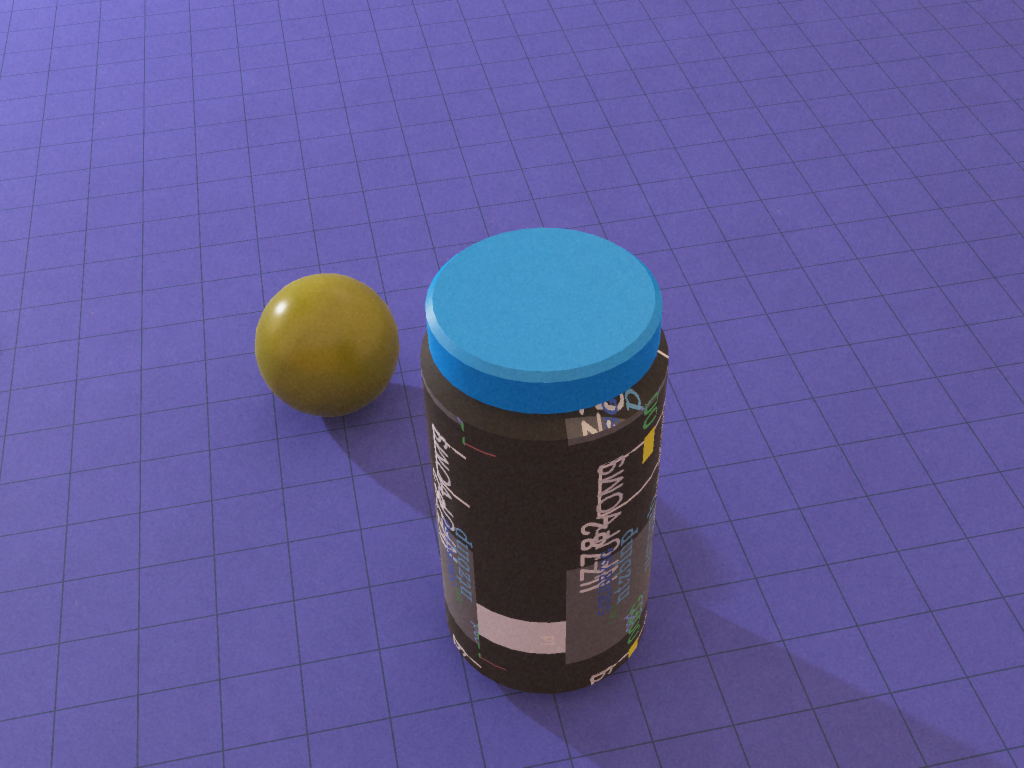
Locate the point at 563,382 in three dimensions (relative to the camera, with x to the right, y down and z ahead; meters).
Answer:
(0.013, 0.000, 0.307)

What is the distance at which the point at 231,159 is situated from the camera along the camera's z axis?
0.637 metres

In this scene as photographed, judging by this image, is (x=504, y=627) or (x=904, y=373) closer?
(x=504, y=627)

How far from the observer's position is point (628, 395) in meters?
0.323

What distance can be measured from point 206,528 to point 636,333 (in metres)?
0.216

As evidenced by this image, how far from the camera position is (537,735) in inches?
15.57

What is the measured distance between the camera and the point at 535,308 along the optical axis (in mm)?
324

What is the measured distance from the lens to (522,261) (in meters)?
0.338

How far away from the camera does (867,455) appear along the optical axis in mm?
479

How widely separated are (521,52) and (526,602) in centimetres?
42.7

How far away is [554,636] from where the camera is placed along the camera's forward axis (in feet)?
1.238

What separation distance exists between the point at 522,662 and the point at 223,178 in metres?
0.339

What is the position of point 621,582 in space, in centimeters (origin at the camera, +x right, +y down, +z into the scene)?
(3.3, 6.0, 37.2)

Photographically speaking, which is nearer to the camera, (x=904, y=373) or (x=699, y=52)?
(x=904, y=373)

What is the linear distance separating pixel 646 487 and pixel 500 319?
70 mm

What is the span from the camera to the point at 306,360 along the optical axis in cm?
46.2

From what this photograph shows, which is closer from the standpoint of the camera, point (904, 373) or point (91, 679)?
point (91, 679)
